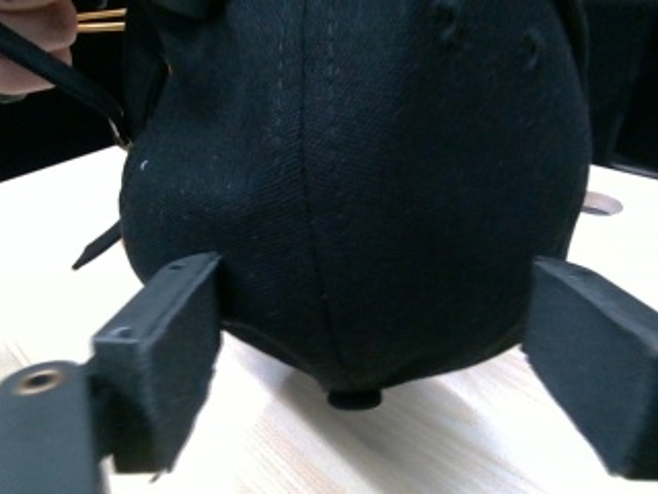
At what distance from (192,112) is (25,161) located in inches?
48.57

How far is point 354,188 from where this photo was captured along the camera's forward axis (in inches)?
3.99

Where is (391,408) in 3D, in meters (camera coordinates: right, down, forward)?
(0.035, 0.089, 0.246)

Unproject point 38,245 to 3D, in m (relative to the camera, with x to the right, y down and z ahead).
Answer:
(-0.273, -0.001, 0.416)

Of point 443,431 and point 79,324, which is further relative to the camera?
point 79,324

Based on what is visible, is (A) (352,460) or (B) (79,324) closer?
(A) (352,460)

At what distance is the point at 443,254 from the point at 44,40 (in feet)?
0.560

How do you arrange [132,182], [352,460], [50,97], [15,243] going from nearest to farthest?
[132,182], [352,460], [15,243], [50,97]

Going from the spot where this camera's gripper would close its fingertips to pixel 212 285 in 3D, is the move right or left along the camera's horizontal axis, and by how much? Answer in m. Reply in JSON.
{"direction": "left", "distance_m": 0.032}

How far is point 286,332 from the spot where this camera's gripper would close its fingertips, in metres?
0.027

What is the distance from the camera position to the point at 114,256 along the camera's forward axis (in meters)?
0.392

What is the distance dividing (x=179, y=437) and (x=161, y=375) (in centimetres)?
1.4

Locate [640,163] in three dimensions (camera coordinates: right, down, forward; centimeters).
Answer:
(129.5, -34.7, 184.7)

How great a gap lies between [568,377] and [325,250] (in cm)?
5.6

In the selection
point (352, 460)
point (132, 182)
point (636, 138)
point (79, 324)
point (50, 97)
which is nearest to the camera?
point (132, 182)

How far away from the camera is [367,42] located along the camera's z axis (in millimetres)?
94

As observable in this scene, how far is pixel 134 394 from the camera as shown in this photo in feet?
0.210

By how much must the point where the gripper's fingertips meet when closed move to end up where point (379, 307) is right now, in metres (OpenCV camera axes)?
(0.004, 0.009, 0.001)

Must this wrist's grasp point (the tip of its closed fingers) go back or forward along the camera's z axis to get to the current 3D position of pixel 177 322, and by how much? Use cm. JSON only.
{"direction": "back", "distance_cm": 4.0}

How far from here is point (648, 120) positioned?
1.770 m

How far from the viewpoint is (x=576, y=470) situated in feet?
0.691

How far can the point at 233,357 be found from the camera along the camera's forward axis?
0.285 meters

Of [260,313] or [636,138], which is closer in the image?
[260,313]

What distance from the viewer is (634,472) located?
69 millimetres

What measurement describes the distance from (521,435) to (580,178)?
0.156 m

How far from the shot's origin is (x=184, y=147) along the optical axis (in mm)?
120
